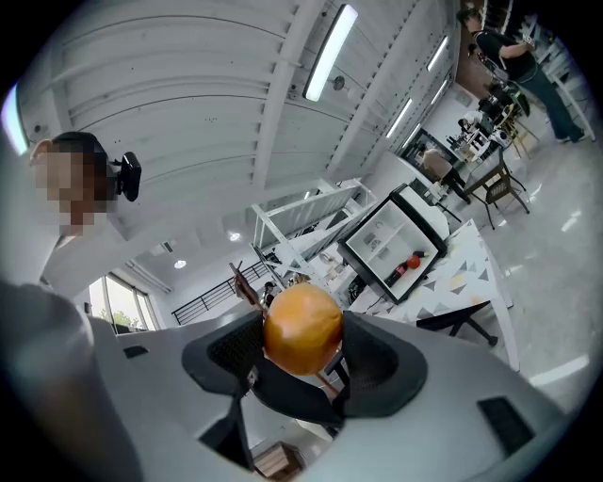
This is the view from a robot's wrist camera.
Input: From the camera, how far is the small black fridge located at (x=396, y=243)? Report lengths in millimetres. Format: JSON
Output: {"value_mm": 869}
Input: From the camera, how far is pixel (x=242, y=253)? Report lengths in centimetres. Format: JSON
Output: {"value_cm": 631.6}
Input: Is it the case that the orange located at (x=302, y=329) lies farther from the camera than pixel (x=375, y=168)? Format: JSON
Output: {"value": false}
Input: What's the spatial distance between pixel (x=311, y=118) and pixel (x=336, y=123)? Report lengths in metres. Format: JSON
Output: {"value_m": 0.698}
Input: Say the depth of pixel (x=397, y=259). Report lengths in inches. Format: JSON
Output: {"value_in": 33.3}
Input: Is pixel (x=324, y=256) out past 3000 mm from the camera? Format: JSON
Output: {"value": true}
